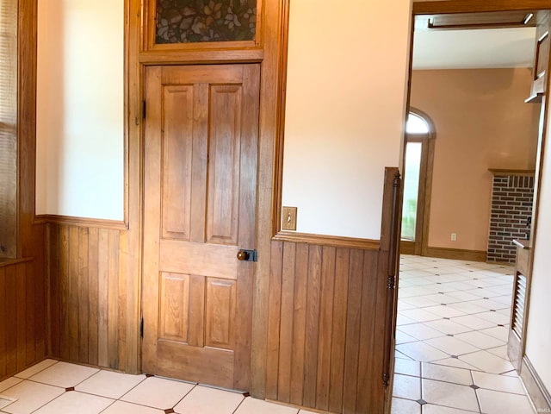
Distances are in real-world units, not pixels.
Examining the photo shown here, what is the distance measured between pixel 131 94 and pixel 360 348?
2054 millimetres

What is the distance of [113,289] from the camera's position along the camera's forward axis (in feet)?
8.53

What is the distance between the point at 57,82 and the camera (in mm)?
2609

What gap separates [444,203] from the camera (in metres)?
6.62

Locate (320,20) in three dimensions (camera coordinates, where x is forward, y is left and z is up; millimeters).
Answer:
(2113, -247, 1018)

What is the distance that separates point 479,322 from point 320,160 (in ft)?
9.06

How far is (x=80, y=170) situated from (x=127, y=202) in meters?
0.42

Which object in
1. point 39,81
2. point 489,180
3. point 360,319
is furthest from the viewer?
point 489,180

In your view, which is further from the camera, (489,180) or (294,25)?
(489,180)

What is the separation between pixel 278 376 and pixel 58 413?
1230 mm

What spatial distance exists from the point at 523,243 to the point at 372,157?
5.27ft

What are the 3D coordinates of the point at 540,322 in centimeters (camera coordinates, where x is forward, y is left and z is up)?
(238, -163, -71)

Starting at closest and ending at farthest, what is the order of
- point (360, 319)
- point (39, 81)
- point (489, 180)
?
point (360, 319) < point (39, 81) < point (489, 180)

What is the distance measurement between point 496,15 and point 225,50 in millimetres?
1622

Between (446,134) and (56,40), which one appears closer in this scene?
(56,40)

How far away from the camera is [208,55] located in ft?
7.49

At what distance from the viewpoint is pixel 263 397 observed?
2.32 metres

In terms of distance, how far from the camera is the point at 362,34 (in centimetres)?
205

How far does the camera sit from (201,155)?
2.37 metres

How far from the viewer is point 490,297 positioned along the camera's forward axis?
4.59 meters

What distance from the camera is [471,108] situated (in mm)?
6410

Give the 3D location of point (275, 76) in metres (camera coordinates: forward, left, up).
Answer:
(2.18, 0.00, 0.73)

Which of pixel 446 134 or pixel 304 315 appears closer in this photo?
pixel 304 315
